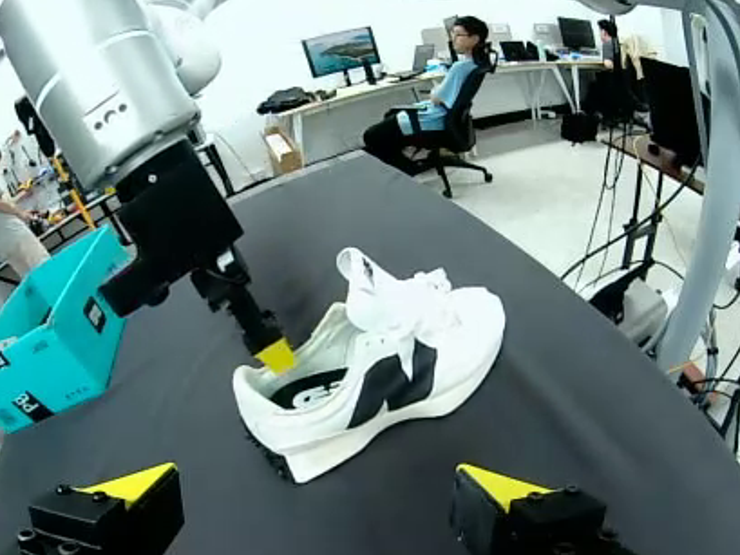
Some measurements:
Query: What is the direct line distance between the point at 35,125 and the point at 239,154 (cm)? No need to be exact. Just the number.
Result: 174
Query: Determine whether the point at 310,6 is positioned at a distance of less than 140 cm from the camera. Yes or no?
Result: no
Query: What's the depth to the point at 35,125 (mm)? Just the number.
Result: 1689
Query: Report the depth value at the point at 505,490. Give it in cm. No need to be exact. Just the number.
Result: 9
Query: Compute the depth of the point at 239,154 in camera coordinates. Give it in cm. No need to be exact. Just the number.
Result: 305
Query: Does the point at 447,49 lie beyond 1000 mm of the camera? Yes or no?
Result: yes
